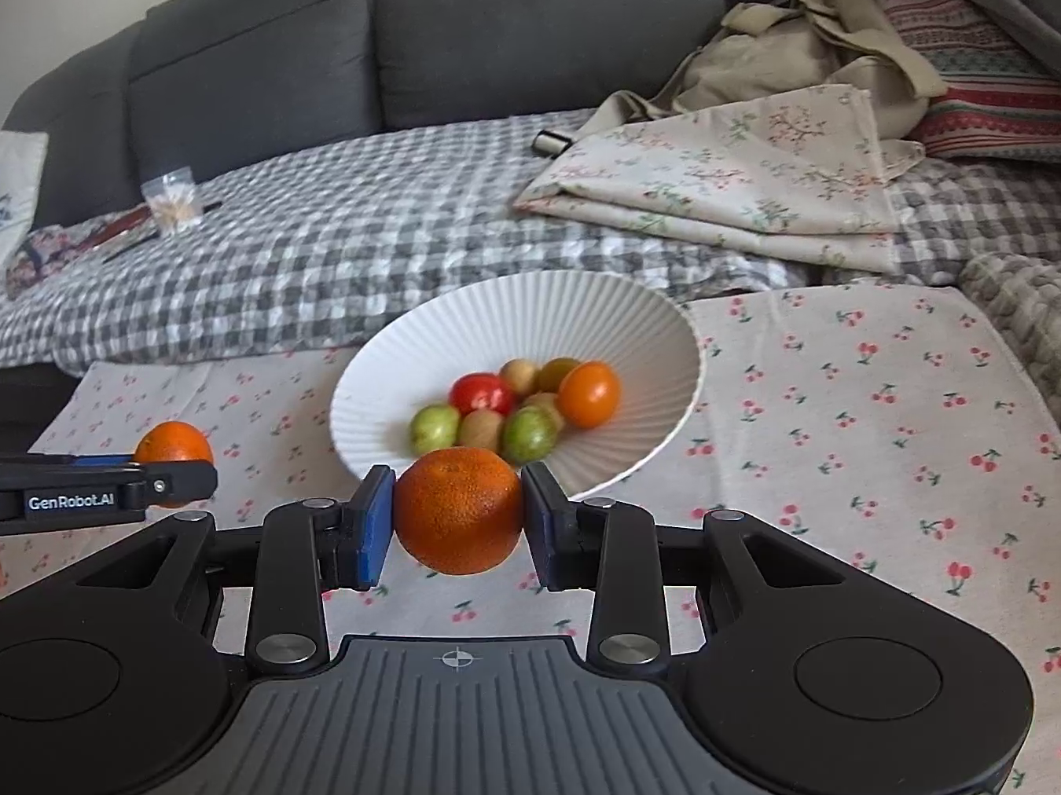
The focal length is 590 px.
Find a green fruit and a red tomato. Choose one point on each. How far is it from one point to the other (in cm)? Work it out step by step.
Green fruit: pixel (434, 430), depth ≈ 30.7 cm
Red tomato: pixel (478, 390), depth ≈ 33.3 cm
Offset across the image ≈ 3.0 cm
Depth offset = 33.3 − 30.7 = 2.6 cm
Straight-line distance = √(offset across the image² + depth offset²) = √(3.0² + 2.6²) = 4.0 cm
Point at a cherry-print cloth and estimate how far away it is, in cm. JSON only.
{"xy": [875, 423], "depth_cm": 26.0}
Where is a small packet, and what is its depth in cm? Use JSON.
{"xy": [172, 196], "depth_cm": 68.9}
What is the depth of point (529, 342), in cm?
39.2
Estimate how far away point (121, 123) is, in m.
1.068
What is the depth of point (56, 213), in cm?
111.3
